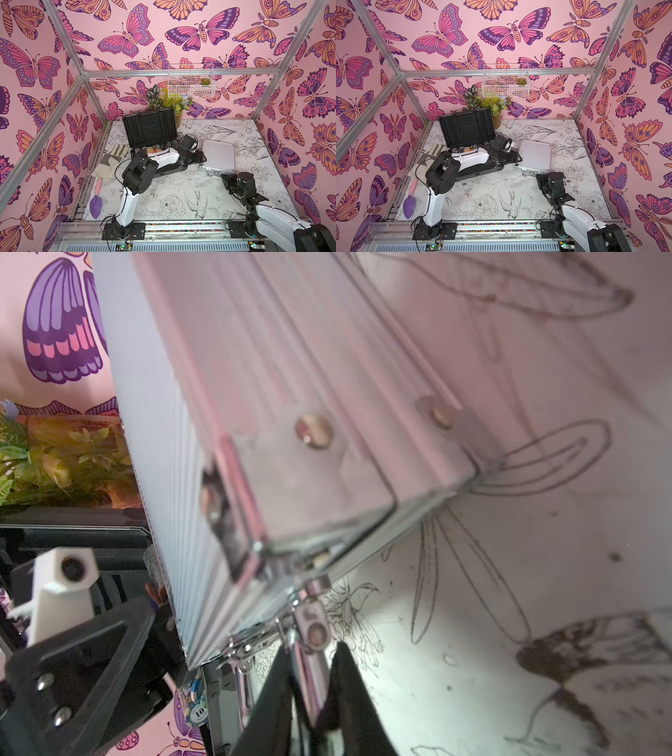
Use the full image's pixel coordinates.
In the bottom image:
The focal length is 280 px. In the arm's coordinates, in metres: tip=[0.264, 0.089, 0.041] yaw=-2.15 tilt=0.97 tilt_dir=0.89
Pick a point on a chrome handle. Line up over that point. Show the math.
Chrome handle: pixel (312, 630)
Spot straight below the gripper: (385, 616)
Error right in the image ≈ 0.012 m (measured parallel to the ground, though from here the point appears left of the landing spot)
Error up in the image ≈ 0.028 m (measured parallel to the ground, though from here the point appears below the landing spot)
Image right, in the arm's axes = (cos(yaw), sin(yaw)) = (cos(-2.15), sin(-2.15)) = (-0.547, -0.837)
Image up, in the arm's axes = (-sin(yaw), cos(yaw)) = (0.837, -0.547)
Move = error right × image right + error up × image up = 0.012 × (-0.547, -0.837) + 0.028 × (0.837, -0.547) = (0.017, -0.025) m
New position = tip + move = (0.264, 0.089) + (0.017, -0.025) = (0.281, 0.064) m
Distance to move = √(0.017² + (-0.025)²) = 0.030 m
Lined up already (within 0.02 m)? 0.030 ≥ 0.02, so no
